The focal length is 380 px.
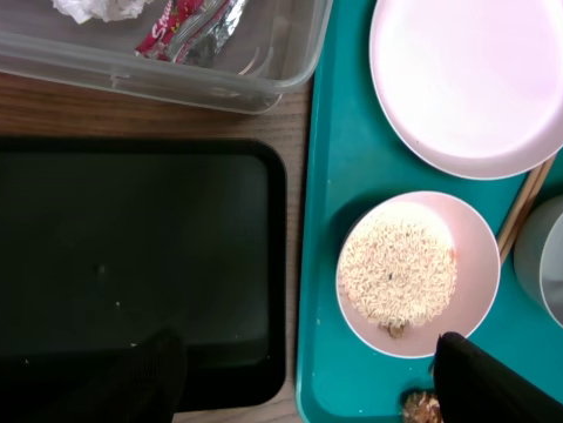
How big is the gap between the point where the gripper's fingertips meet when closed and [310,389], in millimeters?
244

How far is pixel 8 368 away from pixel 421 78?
0.377 m

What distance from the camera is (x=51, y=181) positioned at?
0.913 feet

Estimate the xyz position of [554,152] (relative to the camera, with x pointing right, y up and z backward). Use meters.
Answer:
(0.214, 0.047, -0.281)

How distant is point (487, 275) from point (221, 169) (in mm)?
213

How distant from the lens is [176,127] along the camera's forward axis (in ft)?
0.918

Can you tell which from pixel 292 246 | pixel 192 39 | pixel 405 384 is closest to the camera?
pixel 192 39

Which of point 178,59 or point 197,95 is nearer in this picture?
point 178,59

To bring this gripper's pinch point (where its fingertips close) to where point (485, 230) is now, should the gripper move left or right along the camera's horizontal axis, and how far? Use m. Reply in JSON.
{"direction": "right", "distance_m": 0.139}

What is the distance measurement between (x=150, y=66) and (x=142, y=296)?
6.97 inches

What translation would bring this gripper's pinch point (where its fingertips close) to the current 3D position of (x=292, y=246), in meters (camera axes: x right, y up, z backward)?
(0.002, 0.007, -0.201)

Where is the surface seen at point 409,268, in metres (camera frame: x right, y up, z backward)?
(0.100, -0.044, -0.289)

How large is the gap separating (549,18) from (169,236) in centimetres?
34.5

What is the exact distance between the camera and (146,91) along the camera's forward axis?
0.273 meters

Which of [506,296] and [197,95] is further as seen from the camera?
[506,296]

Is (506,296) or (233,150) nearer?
(233,150)

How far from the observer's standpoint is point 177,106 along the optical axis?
278mm

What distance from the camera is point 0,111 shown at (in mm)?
270

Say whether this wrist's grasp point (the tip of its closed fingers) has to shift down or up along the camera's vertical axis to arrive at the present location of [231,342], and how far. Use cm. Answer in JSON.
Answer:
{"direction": "down", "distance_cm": 6.9}

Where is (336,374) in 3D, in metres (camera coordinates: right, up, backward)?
(0.046, -0.135, -0.313)

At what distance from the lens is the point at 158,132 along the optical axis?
0.916ft

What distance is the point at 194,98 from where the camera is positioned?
27.6 cm

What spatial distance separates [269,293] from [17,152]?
20.2 cm

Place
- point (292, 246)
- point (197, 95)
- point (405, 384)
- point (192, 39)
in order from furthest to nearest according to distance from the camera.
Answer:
point (405, 384) > point (292, 246) > point (197, 95) > point (192, 39)

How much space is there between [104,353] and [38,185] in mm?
132

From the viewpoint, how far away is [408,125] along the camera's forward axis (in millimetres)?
288

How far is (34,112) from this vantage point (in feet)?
0.892
